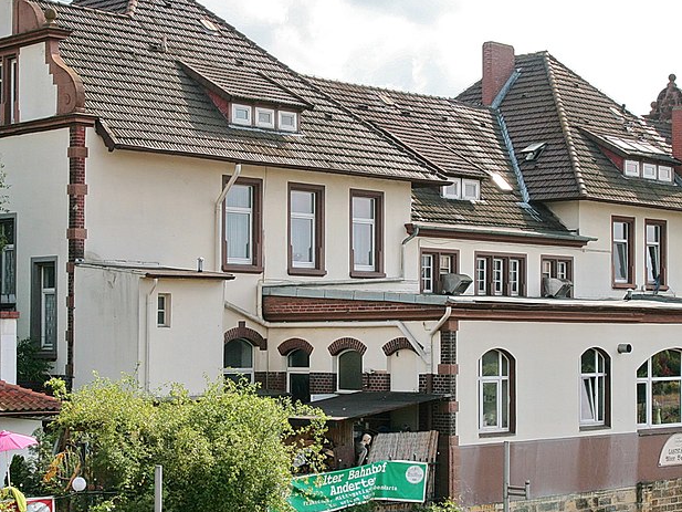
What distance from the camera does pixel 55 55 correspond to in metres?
27.0

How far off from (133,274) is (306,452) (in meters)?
5.47

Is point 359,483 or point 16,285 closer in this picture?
point 359,483

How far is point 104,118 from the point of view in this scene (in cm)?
2674

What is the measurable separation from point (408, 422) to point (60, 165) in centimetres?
821

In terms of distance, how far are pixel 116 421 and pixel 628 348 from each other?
12313mm

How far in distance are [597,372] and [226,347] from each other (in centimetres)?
739

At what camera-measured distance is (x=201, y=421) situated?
2006 cm

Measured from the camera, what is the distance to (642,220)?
38.8 metres

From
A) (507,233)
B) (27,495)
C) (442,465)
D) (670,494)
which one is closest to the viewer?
(27,495)

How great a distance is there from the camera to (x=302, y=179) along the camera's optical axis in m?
29.6

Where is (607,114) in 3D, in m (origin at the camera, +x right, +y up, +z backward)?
(7.92, 4.21, -41.95)

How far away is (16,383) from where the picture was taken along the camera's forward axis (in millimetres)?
24921

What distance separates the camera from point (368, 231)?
31250 millimetres

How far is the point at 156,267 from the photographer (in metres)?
26.6

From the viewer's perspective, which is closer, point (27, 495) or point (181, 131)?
point (27, 495)

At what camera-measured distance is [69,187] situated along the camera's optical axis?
2646 centimetres

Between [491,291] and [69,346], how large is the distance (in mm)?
12118

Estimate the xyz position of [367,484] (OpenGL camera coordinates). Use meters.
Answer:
(0.42, -3.60, -22.11)

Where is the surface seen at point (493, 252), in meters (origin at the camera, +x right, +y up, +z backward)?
(3.76, 0.08, -34.72)

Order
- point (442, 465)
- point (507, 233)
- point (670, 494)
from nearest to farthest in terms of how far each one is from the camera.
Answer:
point (442, 465)
point (670, 494)
point (507, 233)

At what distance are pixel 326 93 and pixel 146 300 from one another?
11.7 meters

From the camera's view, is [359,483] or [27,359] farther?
[27,359]
